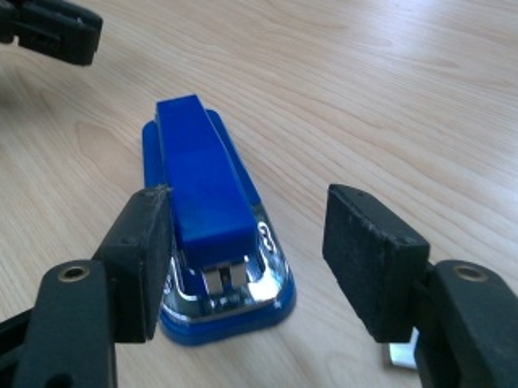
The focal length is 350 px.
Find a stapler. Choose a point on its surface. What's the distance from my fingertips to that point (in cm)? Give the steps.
Where the fingertips would meet: pixel (248, 220), depth ≈ 11.2 cm
Stapler: pixel (230, 288), depth ≈ 13.5 cm
Ahead = object depth − fingertip depth = 13.5 − 11.2 = 2.3 cm
Right of the fingertips ≈ -0.5 cm
Down from the fingertips ≈ 2.8 cm
Straight-line distance = √(ahead² + right² + down²) = √(2.3² + (-0.5)² + 2.8²) = 3.7 cm
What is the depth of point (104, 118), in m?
0.24
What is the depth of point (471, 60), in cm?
24.8
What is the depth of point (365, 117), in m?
0.22
